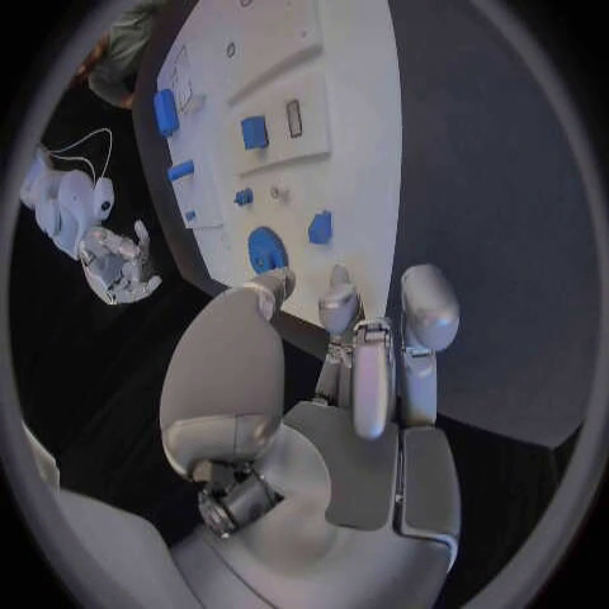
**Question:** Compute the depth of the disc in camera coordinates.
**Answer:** 19 cm

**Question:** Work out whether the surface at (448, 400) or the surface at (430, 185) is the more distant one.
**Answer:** the surface at (448, 400)

